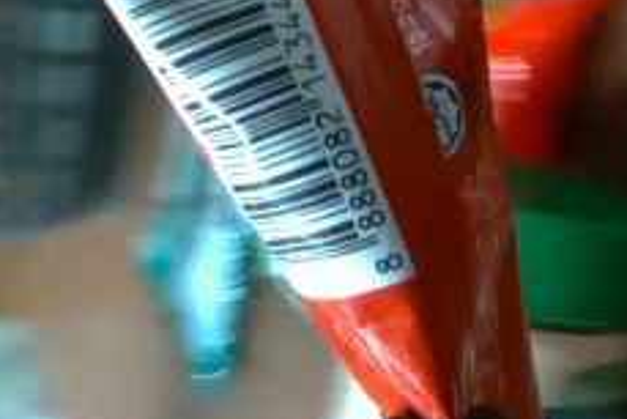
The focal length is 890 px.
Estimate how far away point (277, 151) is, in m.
0.081
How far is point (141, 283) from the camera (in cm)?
59.4
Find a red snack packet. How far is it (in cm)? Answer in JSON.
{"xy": [297, 4], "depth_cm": 7.7}
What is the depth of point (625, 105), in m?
0.234
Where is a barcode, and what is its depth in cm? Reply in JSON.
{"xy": [217, 15], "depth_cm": 7.6}
